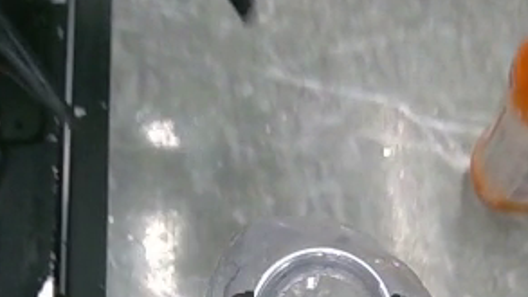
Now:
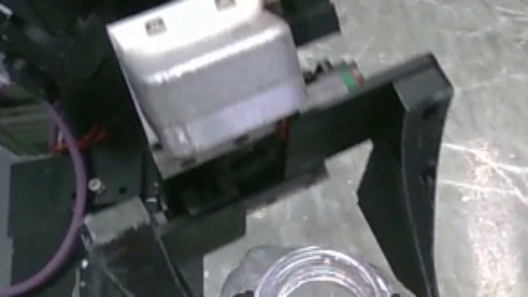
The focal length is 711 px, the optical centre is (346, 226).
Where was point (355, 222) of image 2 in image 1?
[273, 172]
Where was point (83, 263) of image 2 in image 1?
out of view
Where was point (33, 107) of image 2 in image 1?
out of view
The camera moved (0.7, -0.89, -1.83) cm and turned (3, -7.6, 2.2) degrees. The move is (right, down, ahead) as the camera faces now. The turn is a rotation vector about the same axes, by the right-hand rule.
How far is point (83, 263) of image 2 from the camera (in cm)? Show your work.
In image 1: out of view, so can't triangulate
Estimated depth ≈ 55.4 cm
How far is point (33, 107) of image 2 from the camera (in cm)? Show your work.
In image 1: out of view, so can't triangulate
Estimated depth ≈ 59.0 cm
